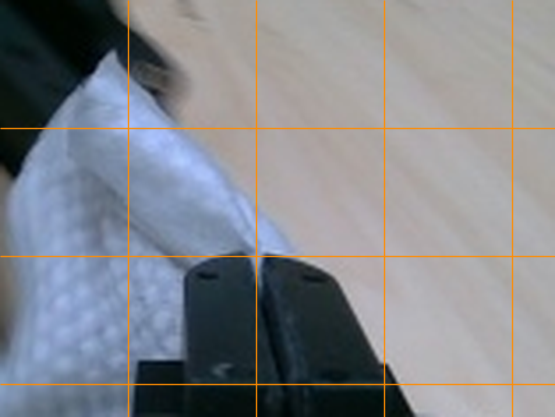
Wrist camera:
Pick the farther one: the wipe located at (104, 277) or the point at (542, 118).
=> the point at (542, 118)
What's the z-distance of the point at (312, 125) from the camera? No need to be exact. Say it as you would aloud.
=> ten inches
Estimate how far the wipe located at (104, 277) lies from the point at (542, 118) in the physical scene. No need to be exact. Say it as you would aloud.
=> eight inches
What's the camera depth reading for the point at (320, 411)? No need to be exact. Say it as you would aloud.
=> three inches
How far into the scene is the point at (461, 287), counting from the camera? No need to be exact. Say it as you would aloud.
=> nine inches
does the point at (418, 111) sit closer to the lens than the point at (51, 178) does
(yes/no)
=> no
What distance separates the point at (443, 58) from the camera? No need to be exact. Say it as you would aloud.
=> eleven inches
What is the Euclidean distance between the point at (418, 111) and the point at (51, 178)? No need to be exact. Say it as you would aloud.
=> seven inches
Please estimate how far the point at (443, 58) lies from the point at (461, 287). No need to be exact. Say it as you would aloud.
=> four inches
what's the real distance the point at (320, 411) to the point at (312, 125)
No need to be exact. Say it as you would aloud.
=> eight inches
